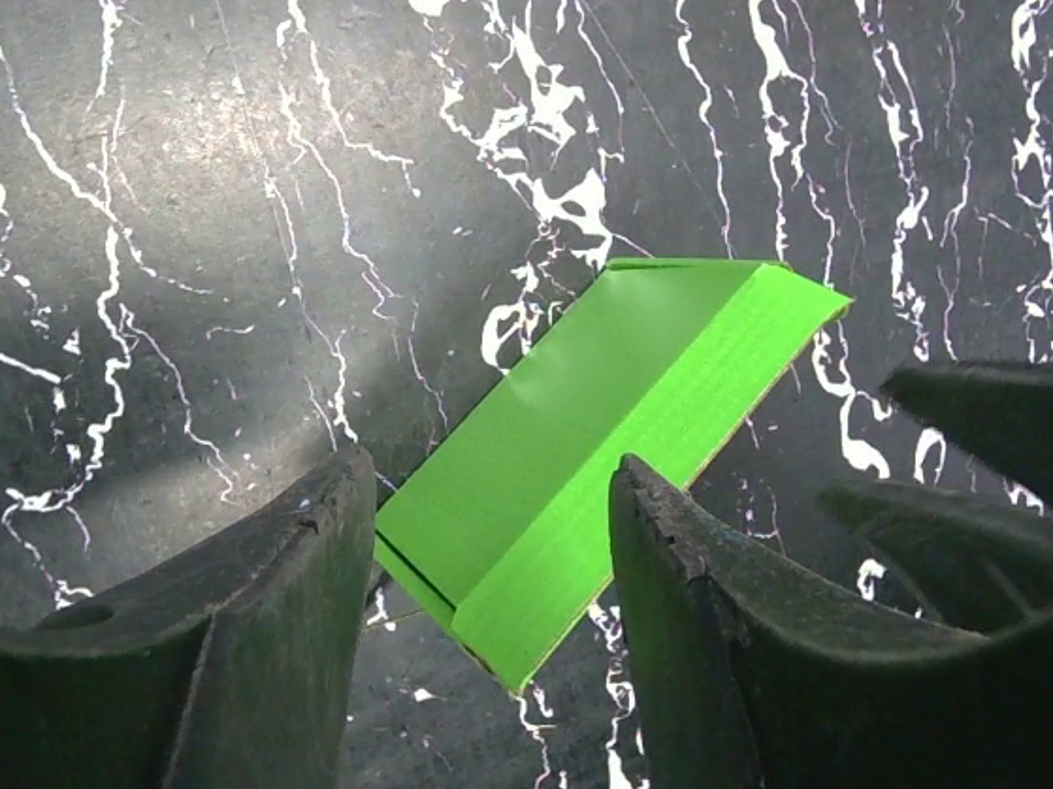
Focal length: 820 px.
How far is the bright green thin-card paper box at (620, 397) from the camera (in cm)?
21.1
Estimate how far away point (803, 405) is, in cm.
33.2
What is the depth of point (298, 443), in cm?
24.5
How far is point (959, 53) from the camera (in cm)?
34.8
